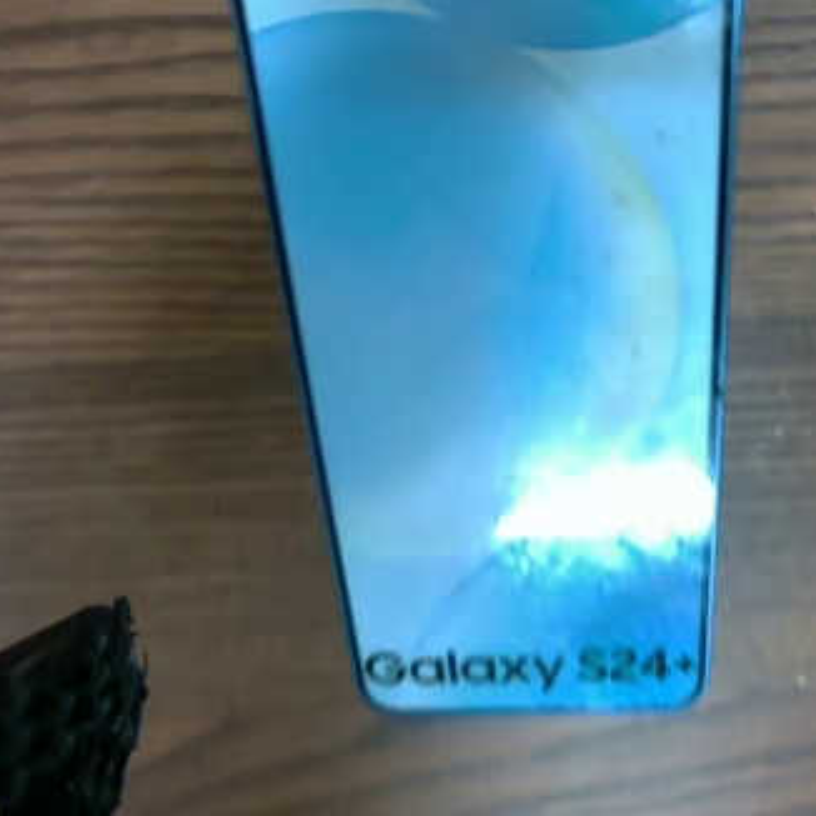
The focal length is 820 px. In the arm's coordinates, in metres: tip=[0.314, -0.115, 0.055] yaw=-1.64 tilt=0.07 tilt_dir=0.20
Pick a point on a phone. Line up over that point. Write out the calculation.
Phone: pixel (491, 291)
Going straight down, the gripper lands at: (533, 434)
Offset right in the picture ≈ -0.007 m
Offset up in the picture ≈ 0.027 m
Picture right, in the arm's axes = (cos(yaw), sin(yaw)) = (cos(-1.64), sin(-1.64)) = (-0.069, -0.998)
Picture up, in the arm's axes = (-sin(yaw), cos(yaw)) = (0.998, -0.069)
Move = offset right × picture right + offset up × picture up = -0.007 × (-0.069, -0.998) + 0.027 × (0.998, -0.069) = (0.027, 0.005) m
Goal = tip + move = (0.314, -0.115) + (0.027, 0.005) = (0.341, -0.110) m
Distance to move = √(0.027² + 0.005²) = 0.027 m
Lined up before the move (within 0.02 m)? 0.027 ≥ 0.02, so no
